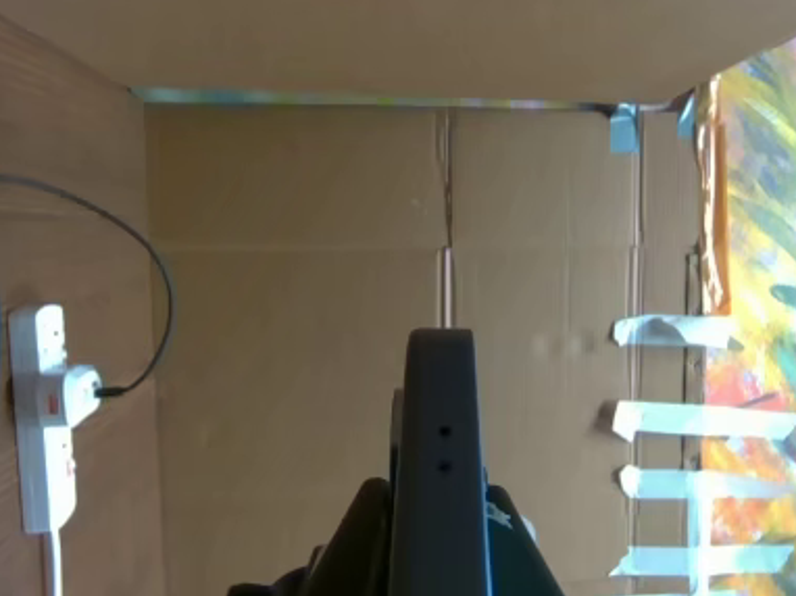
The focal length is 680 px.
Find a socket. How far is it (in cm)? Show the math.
Location: (40, 444)
Opposite edges: (50, 304), (67, 520)
Apparent size = √((67 − 50)² + (520 − 304)²) = 217 px
Real size ≈ 20.6 cm
Distance = focal length × real size / apparent size = 680 × 20.6 / 217 = 64.6 cm
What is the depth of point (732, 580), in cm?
113.0
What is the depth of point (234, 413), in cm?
101.2
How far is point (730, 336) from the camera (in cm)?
108.7
